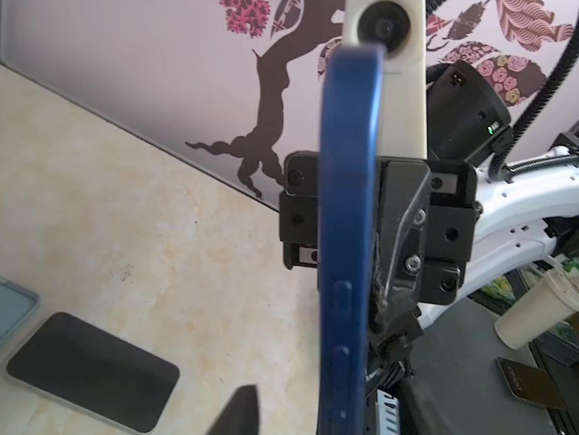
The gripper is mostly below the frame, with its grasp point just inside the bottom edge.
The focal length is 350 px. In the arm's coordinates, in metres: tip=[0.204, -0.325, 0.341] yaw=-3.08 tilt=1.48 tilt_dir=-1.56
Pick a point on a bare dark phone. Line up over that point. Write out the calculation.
Bare dark phone: pixel (93, 373)
Going straight down, the gripper lands: below the image
Gap right in the image: about -0.100 m
Gap up in the image: about 0.161 m
Image right, in the arm's axes = (cos(yaw), sin(yaw)) = (cos(-3.08), sin(-3.08)) = (-0.998, -0.062)
Image up, in the arm's axes = (-sin(yaw), cos(yaw)) = (0.062, -0.998)
Move = gap right * image right + gap up * image up = -0.100 * (-0.998, -0.062) + 0.161 * (0.062, -0.998) = (0.110, -0.154) m
New position = tip + move = (0.204, -0.325) + (0.110, -0.154) = (0.314, -0.479) m
Length of the move = sqrt(0.110^2 + (-0.154)^2) = 0.189 m
Lined up before moving (within 0.02 m)? 0.189 >= 0.02, so no
